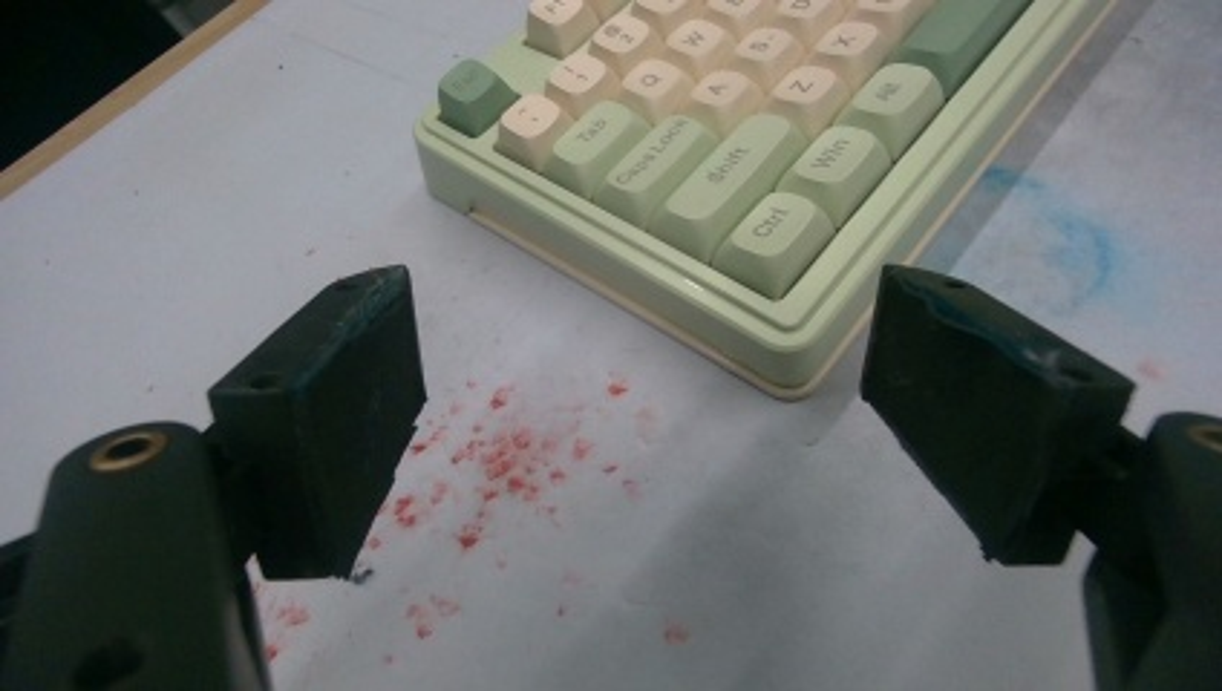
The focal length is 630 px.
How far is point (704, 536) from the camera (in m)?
0.132
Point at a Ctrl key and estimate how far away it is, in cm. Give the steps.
Location: (476, 93)
Edges: (446, 123), (494, 74)
Size in pixels = sqrt((494 - 446)**2 + (123 - 74)**2) = 69 px
Physical size ~ 2.0 cm
Depth = focal length * physical size / size in pixels = 630 * 2.0 / 69 = 18.3 cm
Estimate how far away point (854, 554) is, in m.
0.122
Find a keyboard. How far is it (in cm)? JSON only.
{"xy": [724, 151], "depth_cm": 14.9}
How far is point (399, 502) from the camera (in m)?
0.156
